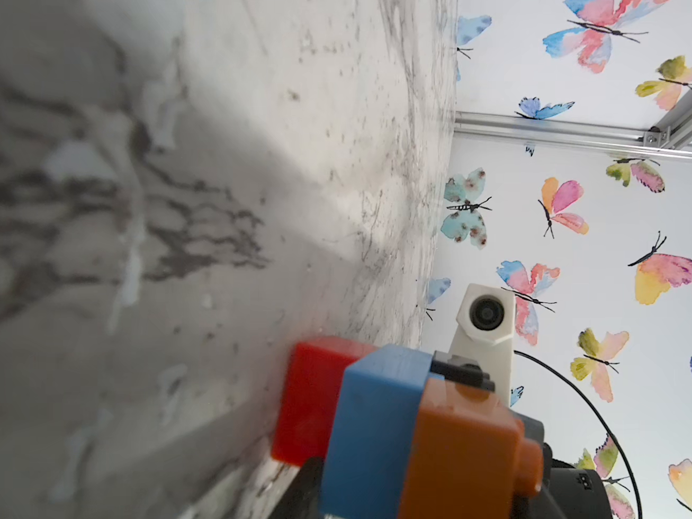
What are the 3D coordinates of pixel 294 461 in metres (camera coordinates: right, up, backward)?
(-0.013, -0.053, -0.103)

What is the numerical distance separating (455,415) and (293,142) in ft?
0.237

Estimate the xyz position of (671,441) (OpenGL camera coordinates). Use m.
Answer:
(0.550, -0.289, -0.510)

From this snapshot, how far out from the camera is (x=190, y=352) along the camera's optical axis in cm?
7.1

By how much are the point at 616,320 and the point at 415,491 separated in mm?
690

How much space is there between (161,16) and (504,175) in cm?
70.0

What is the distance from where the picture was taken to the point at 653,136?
55.9cm

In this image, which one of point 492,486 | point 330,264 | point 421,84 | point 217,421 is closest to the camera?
point 492,486

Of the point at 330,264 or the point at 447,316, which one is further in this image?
the point at 447,316

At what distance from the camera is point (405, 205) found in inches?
10.97

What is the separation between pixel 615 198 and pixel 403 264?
53.2cm

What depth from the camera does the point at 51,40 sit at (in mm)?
44

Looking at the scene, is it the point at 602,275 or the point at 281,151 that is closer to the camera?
the point at 281,151

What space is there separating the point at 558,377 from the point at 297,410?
64.8 cm

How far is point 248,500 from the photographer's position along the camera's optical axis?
10.1cm

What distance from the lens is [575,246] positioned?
1.973 ft

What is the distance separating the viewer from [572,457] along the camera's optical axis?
22.30 inches

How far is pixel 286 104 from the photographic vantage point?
3.53 inches

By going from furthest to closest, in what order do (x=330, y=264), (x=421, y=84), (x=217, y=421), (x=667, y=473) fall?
(x=667, y=473) → (x=421, y=84) → (x=330, y=264) → (x=217, y=421)

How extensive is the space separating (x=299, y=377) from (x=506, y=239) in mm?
631

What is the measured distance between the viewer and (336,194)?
129 millimetres

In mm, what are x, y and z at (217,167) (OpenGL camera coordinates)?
(-23, 16, -71)

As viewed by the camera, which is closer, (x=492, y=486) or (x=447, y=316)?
(x=492, y=486)
